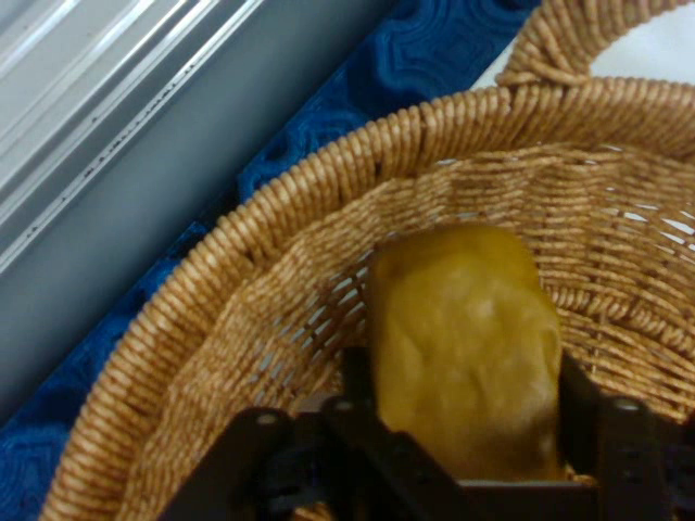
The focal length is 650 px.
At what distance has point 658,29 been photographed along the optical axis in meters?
0.26

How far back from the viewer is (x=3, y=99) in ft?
0.91

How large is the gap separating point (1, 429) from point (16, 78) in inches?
11.66

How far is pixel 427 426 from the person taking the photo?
0.14 meters

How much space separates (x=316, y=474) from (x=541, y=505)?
0.145 ft

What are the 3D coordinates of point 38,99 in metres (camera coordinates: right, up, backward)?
(-0.134, 0.070, -0.288)

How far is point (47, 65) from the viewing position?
0.928ft

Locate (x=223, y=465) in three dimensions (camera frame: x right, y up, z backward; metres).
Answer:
(-0.022, -0.036, -0.115)

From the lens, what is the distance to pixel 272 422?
129 millimetres

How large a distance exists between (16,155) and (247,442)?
0.766 ft

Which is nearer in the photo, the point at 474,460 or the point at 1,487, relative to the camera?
the point at 474,460

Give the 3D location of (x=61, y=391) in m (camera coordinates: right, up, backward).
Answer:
(-0.208, -0.096, -0.480)

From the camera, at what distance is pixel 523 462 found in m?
0.14

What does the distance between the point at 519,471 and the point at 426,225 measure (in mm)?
90

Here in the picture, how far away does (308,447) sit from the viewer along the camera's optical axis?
0.13 metres

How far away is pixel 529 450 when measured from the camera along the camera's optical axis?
14.1 cm

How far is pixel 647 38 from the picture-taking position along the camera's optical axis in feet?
0.84

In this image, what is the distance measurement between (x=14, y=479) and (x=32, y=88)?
0.31m

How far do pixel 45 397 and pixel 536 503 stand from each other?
0.45 m
